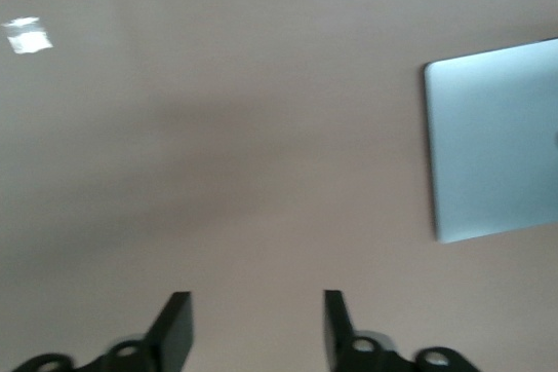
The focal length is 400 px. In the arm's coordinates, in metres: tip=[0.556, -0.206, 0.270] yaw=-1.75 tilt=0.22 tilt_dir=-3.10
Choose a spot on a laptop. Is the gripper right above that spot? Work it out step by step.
Laptop: pixel (518, 114)
Spot straight below the gripper: (260, 140)
Offset right in the picture: about 0.280 m
Offset up in the picture: about 0.022 m
Picture right, in the arm's axes = (cos(yaw), sin(yaw)) = (cos(-1.75), sin(-1.75)) = (-0.178, -0.984)
Picture up, in the arm's axes = (-sin(yaw), cos(yaw)) = (0.984, -0.178)
Move = offset right * picture right + offset up * picture up = 0.280 * (-0.178, -0.984) + 0.022 * (0.984, -0.178) = (-0.028, -0.279) m
Target = tip + move = (0.556, -0.206) + (-0.028, -0.279) = (0.528, -0.485) m
Length of the move = sqrt((-0.028)^2 + (-0.279)^2) = 0.280 m
Lined up (within 0.02 m)? 0.280 >= 0.02, so no
